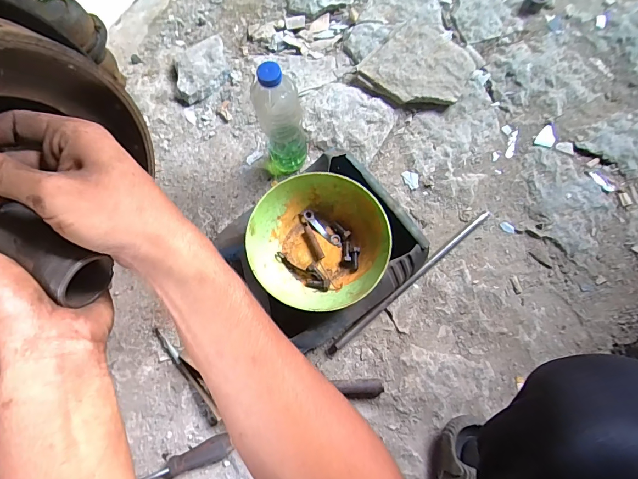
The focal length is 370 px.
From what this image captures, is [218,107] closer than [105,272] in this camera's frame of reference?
No

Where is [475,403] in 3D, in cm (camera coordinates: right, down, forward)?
(23.0, 24.0, 54.1)

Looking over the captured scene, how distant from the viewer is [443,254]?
60.9cm

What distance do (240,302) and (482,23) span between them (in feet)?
2.439

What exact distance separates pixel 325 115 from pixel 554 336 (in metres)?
0.527

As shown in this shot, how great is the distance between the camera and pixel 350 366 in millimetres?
578

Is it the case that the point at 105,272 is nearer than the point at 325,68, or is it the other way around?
the point at 105,272

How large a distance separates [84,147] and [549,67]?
762mm

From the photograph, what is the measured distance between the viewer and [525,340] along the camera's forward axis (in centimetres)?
57.0

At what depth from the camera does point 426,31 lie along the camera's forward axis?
2.231 feet

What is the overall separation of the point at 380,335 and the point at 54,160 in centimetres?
49.2

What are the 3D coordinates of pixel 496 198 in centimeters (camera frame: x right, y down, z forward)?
(30.9, -7.2, 64.4)

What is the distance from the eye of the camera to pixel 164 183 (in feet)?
2.192

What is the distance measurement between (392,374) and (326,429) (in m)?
0.344

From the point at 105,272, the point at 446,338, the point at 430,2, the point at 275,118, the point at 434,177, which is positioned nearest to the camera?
the point at 105,272

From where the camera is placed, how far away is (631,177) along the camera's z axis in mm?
629

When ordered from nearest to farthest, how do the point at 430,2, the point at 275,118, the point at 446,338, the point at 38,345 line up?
1. the point at 38,345
2. the point at 275,118
3. the point at 446,338
4. the point at 430,2

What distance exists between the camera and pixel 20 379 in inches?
7.82

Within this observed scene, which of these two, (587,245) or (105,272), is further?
(587,245)

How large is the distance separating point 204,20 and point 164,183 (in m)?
0.362

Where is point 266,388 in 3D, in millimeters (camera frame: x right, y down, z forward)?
(-35, 98, 243)

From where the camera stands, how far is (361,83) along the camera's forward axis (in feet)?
2.244

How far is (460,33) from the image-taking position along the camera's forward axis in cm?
71.1
